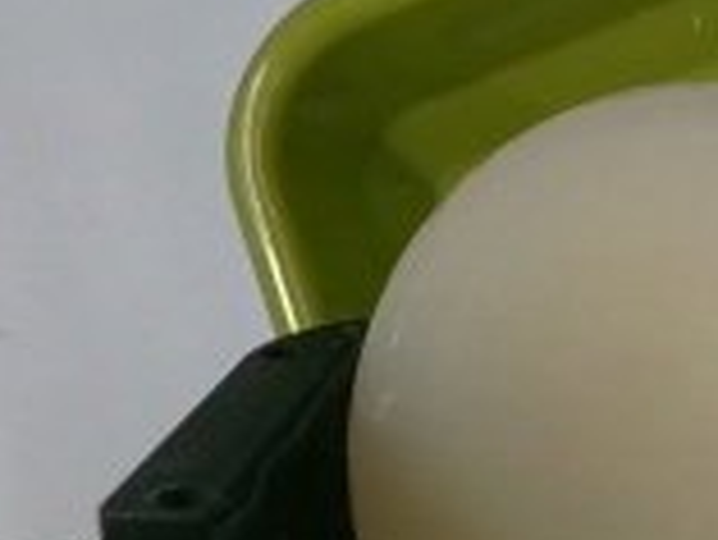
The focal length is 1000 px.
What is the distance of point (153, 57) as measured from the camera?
17.3 cm

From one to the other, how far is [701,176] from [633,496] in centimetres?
2.3

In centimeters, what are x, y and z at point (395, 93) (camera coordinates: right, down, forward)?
(0.5, -2.2, 12.9)

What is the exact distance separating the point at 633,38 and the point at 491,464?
0.08 metres

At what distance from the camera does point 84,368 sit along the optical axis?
0.549 ft

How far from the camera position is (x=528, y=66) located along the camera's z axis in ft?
0.43

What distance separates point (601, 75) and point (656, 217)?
0.07 m

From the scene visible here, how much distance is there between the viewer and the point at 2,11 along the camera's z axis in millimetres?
185

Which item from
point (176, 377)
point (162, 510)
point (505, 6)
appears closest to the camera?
point (162, 510)

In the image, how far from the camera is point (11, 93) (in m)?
0.18

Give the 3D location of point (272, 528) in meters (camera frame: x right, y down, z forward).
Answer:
(-0.005, 0.017, 0.068)

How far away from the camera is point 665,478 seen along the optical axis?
64 millimetres

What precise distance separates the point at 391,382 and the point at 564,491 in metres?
0.02

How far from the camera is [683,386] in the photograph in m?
0.06

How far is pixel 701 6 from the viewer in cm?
12.5

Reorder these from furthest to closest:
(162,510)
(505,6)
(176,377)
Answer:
(176,377) → (505,6) → (162,510)

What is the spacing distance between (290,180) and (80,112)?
68mm

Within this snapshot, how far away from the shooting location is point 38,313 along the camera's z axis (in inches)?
6.77

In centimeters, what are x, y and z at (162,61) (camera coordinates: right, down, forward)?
(-3.0, -3.3, 17.2)

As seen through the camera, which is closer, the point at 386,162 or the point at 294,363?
the point at 294,363

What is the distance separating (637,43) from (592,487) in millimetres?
81

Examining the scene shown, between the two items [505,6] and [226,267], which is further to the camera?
[226,267]

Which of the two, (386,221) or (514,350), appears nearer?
(514,350)
